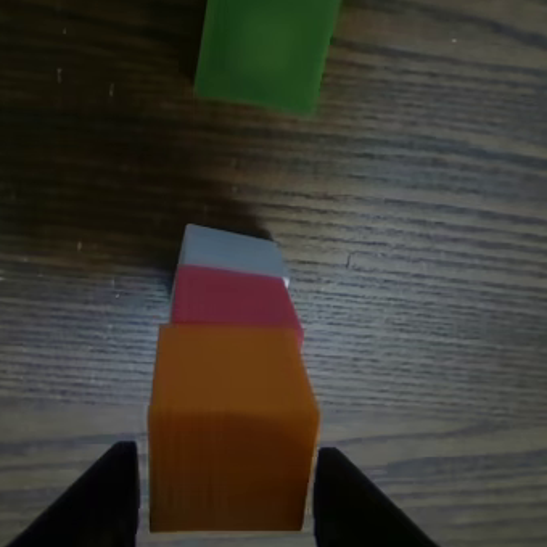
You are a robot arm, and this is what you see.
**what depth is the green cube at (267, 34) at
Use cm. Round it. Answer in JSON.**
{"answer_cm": 10}

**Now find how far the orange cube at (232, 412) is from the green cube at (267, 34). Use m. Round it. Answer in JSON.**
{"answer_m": 0.07}

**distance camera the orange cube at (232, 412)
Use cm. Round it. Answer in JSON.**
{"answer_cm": 8}

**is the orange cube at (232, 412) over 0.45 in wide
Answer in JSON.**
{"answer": true}

